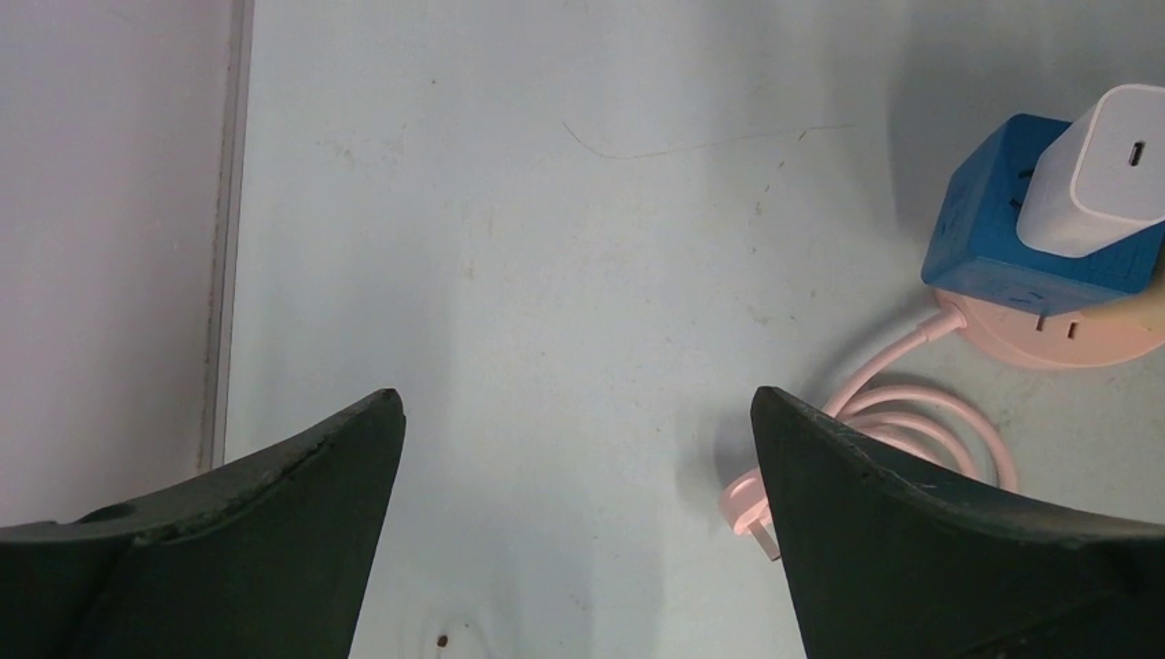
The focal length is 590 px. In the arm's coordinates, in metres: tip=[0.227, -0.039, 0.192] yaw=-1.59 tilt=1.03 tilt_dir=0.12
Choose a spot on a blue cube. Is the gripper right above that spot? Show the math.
Blue cube: at (981, 264)
Where the gripper would land: (655, 404)
Gap right in the image ≈ 0.137 m
Gap up in the image ≈ 0.054 m
Image right, in the arm's axes = (cos(yaw), sin(yaw)) = (cos(-1.59), sin(-1.59)) = (-0.019, -1.000)
Image up, in the arm's axes = (-sin(yaw), cos(yaw)) = (1.000, -0.019)
Move = gap right × image right + gap up × image up = 0.137 × (-0.019, -1.000) + 0.054 × (1.000, -0.019) = (0.051, -0.138) m
New position = tip + move = (0.227, -0.039) + (0.051, -0.138) = (0.278, -0.177) m
Length of the move = √(0.051² + (-0.138)²) = 0.147 m
Lined up (within 0.02 m)? 0.147 ≥ 0.02, so no
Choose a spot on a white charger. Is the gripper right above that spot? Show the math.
White charger: at (1094, 199)
Where the gripper would land: (655, 404)
Gap right in the image ≈ 0.150 m
Gap up in the image ≈ 0.061 m
Image right, in the arm's axes = (cos(yaw), sin(yaw)) = (cos(-1.59), sin(-1.59)) = (-0.019, -1.000)
Image up, in the arm's axes = (-sin(yaw), cos(yaw)) = (1.000, -0.019)
Move = gap right × image right + gap up × image up = 0.150 × (-0.019, -1.000) + 0.061 × (1.000, -0.019) = (0.058, -0.151) m
New position = tip + move = (0.227, -0.039) + (0.058, -0.151) = (0.285, -0.190) m
Length of the move = √(0.058² + (-0.151)²) = 0.162 m
Lined up (within 0.02 m)? 0.162 ≥ 0.02, so no
